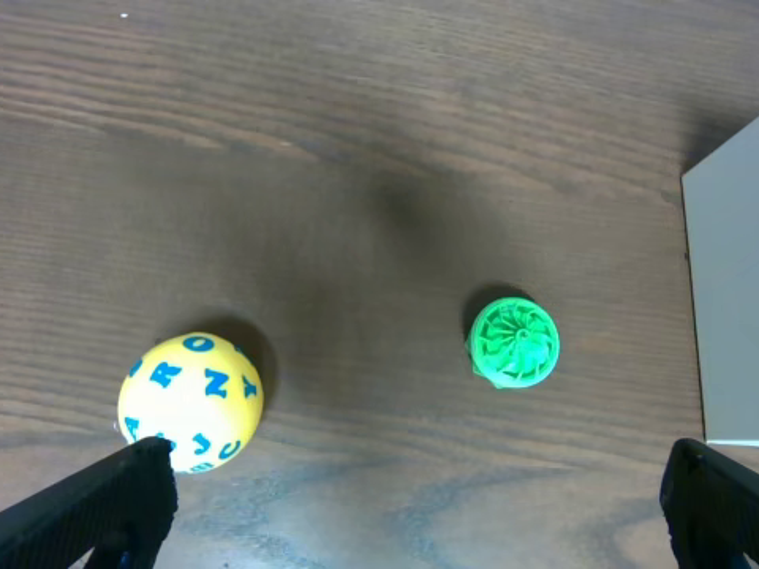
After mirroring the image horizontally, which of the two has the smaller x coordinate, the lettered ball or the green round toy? the green round toy
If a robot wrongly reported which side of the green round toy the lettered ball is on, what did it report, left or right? right
